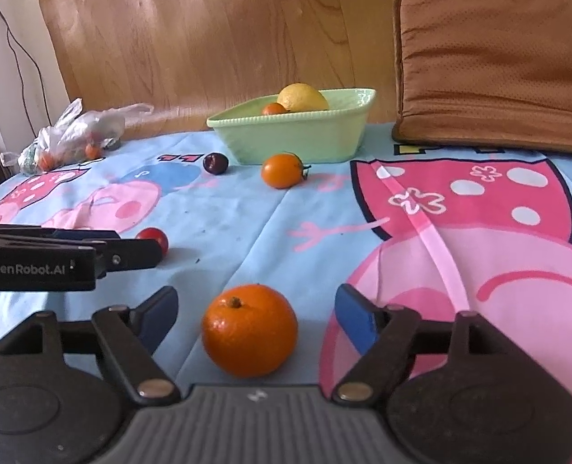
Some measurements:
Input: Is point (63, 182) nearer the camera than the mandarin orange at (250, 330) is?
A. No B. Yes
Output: A
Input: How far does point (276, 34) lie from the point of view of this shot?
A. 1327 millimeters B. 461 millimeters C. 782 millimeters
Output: B
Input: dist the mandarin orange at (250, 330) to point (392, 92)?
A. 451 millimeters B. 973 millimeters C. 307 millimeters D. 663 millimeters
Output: A
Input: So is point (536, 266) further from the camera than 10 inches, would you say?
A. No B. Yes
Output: A
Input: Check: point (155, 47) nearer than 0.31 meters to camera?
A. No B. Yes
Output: A
